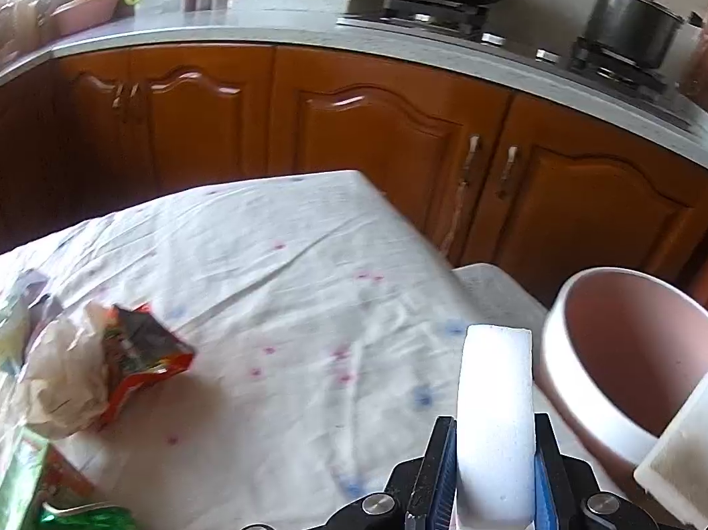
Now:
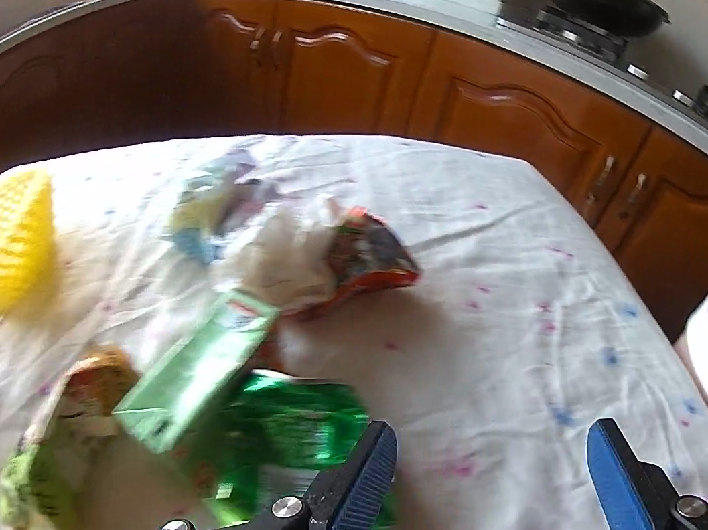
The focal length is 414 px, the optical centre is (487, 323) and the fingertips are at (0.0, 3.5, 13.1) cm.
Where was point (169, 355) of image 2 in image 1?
out of view
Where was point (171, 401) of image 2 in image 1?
out of view
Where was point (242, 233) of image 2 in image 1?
[25, 364]
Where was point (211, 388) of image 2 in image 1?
[19, 523]
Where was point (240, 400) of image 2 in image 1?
out of view
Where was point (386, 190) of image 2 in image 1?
[184, 255]
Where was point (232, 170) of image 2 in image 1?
[23, 295]
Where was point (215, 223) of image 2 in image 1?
[19, 352]
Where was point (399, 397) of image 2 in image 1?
[181, 496]
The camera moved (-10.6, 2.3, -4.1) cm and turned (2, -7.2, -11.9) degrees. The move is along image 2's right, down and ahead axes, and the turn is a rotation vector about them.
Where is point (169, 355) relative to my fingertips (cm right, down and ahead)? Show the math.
Same point in image 1: out of view, so can't triangulate
Estimated depth ≈ 13.6 cm
Right of the camera ≈ -13.4 cm
Down from the camera ≈ 1.4 cm
Offset = (right, down, depth) - fingertips = (-13.4, 1.4, 13.6) - (0.0, 3.5, 13.1) = (-13.4, -2.1, 0.5) cm
Between the fingers? no
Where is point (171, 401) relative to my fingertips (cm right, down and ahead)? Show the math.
Same point in image 1: out of view, so can't triangulate
Estimated depth ≈ 12.2 cm
Right of the camera ≈ -12.0 cm
Down from the camera ≈ 3.0 cm
Offset = (right, down, depth) - fingertips = (-12.0, 3.0, 12.2) - (0.0, 3.5, 13.1) = (-12.0, -0.5, -0.9) cm
Between the fingers? no
